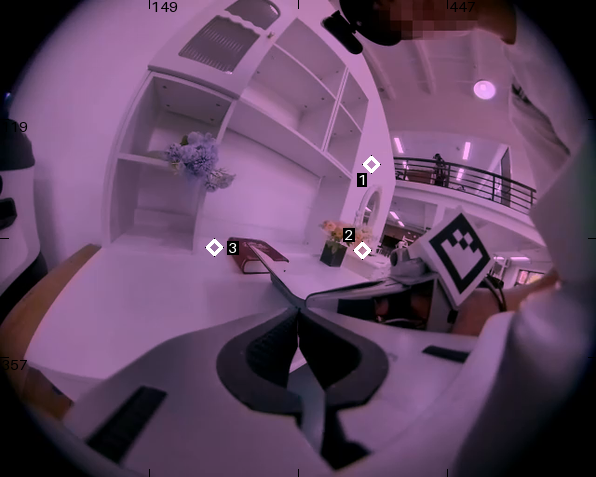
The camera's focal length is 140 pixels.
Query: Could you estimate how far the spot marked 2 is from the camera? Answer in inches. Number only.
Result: 54
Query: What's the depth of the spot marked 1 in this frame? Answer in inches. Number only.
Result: 54
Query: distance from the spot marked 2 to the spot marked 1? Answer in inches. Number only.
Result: 38
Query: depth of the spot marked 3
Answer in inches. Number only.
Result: 20
